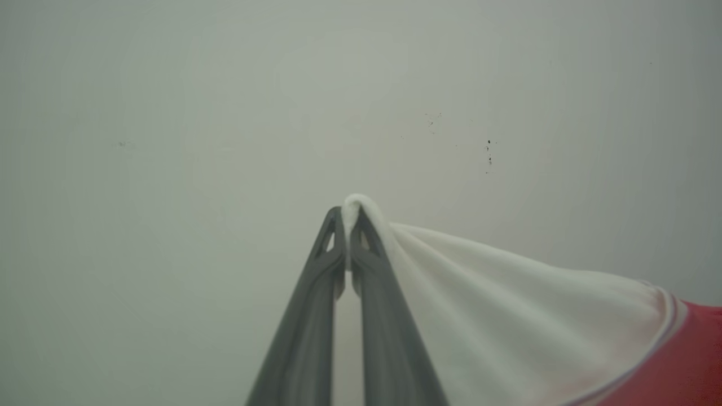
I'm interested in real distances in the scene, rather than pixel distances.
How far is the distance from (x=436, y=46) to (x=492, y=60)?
0.307ft

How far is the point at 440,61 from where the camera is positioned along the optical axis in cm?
42.3

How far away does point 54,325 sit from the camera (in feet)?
1.217

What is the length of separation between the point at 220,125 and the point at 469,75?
379mm

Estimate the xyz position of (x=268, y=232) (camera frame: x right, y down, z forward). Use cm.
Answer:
(-12.8, 5.3, 38.9)

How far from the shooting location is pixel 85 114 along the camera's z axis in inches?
15.02

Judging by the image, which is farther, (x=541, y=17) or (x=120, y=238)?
(x=541, y=17)

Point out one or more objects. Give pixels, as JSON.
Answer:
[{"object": "white sleeve", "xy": [507, 294]}]

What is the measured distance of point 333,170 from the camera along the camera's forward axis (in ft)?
1.297

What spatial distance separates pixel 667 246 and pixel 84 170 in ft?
3.039

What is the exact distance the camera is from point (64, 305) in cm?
37.3

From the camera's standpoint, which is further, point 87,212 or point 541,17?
point 541,17

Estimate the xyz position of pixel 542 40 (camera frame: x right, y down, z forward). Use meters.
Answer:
(0.317, -0.267, 0.465)

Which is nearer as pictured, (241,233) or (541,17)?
(241,233)

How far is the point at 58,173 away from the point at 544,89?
0.757m

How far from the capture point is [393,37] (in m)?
0.418

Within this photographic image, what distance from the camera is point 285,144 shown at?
39.4 centimetres

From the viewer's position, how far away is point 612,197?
0.437m
